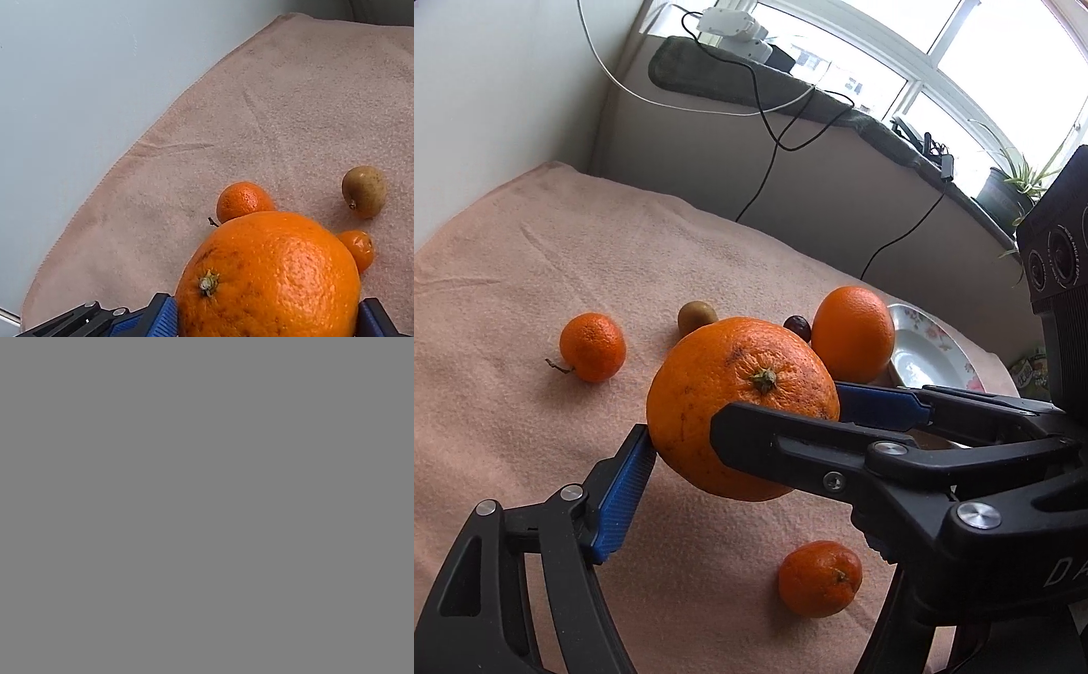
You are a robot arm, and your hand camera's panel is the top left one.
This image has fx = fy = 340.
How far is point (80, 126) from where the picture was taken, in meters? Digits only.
0.310

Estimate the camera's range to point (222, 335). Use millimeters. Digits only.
96

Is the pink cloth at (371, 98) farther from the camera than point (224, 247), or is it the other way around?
pink cloth at (371, 98)

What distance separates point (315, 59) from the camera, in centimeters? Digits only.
30.4

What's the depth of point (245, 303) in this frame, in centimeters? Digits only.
9.7

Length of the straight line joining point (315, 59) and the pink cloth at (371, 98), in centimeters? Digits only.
9.0

